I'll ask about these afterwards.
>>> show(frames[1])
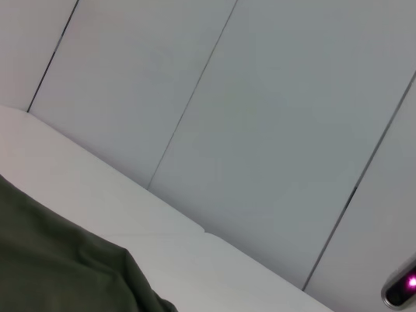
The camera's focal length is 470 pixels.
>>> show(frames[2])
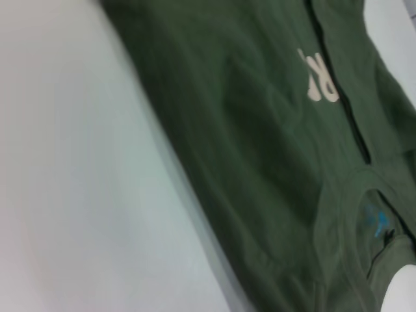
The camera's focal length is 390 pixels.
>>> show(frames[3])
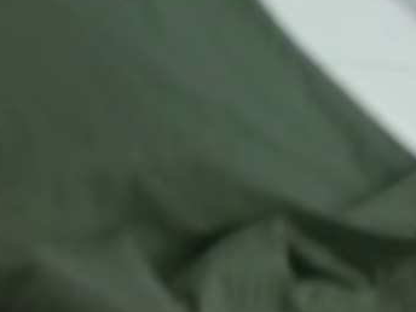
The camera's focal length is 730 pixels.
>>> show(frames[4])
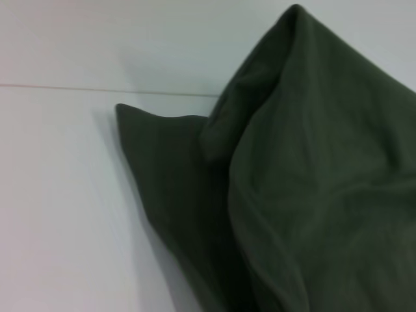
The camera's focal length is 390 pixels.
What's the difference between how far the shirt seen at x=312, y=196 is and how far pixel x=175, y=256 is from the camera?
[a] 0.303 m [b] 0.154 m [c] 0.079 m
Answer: c
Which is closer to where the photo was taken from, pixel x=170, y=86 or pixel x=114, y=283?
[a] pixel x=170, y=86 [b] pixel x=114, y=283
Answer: b
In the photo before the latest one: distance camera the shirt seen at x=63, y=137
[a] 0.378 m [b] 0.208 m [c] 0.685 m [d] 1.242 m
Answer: a
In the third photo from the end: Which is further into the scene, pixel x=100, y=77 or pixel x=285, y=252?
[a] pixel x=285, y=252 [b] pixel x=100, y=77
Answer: a
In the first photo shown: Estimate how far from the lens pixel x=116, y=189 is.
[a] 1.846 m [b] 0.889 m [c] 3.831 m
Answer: b
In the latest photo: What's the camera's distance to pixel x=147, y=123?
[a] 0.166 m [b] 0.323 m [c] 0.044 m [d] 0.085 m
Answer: b
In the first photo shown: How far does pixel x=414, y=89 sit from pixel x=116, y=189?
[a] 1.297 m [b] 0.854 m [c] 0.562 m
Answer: c
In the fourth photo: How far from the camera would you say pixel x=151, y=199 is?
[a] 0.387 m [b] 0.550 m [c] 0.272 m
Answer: c
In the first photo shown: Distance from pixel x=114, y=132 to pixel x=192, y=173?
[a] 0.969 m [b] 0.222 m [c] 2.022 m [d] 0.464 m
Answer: b
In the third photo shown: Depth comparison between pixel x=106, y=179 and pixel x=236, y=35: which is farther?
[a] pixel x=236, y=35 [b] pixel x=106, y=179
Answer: a
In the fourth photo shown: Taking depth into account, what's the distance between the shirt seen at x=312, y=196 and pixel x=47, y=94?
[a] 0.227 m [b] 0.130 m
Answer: a
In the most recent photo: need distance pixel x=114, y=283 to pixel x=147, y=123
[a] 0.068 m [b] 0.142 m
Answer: b
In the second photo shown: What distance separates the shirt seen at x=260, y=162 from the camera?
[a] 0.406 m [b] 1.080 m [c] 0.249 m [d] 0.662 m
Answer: c
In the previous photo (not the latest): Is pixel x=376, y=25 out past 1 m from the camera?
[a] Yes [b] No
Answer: b
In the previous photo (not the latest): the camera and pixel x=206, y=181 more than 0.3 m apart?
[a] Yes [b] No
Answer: a
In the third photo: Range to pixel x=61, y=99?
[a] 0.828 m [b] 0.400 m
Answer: b
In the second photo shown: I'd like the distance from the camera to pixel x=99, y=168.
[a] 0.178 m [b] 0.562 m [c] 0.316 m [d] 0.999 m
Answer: a
